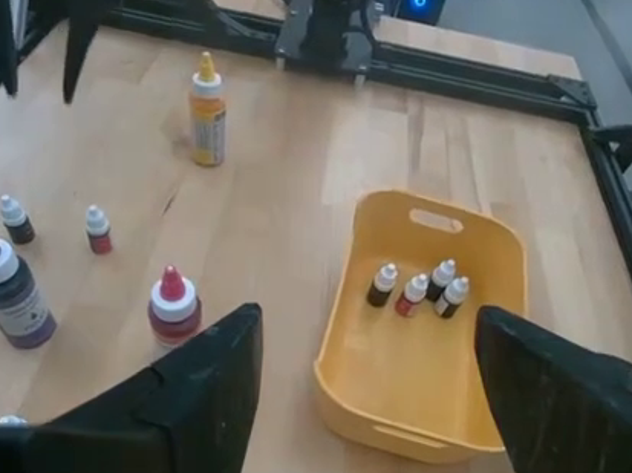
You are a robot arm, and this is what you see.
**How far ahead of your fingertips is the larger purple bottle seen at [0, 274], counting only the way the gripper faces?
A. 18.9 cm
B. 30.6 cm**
A

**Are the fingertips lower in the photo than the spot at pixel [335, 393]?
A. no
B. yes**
A

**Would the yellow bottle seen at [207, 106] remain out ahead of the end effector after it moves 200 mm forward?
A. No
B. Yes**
B

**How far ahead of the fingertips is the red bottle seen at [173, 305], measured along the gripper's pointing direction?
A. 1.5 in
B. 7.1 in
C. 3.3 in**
B

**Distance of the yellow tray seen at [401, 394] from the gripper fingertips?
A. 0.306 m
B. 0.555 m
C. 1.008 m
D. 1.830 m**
A

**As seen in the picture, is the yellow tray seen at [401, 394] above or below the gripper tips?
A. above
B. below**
B

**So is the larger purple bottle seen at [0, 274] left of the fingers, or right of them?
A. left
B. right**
A

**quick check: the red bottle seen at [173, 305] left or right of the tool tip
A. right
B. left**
B

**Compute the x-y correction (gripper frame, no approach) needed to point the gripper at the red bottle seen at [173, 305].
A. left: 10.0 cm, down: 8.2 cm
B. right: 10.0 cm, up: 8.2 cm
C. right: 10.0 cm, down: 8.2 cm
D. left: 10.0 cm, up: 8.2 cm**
A

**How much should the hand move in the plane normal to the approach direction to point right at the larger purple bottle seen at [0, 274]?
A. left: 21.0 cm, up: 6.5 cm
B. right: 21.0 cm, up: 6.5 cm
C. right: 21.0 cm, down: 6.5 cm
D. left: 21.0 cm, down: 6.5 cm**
D

